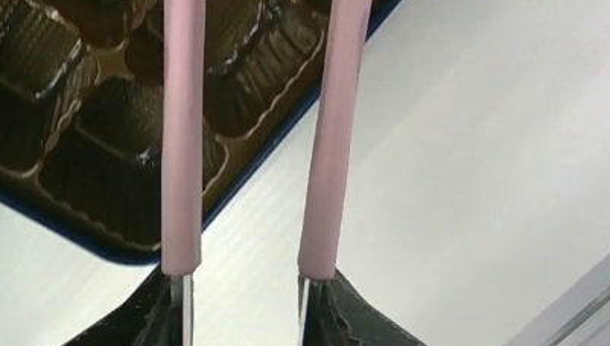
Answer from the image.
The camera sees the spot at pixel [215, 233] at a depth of 257 millimeters.
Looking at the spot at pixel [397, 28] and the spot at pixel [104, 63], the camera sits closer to the spot at pixel [104, 63].
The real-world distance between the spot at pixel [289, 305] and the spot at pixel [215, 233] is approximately 49 millimeters.
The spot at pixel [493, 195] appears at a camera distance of 279 millimeters.
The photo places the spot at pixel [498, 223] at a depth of 285 millimeters.
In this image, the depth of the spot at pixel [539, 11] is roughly 248 millimeters.
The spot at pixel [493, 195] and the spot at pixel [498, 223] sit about 14 millimeters from each other.
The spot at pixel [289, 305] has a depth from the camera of 279 millimeters.
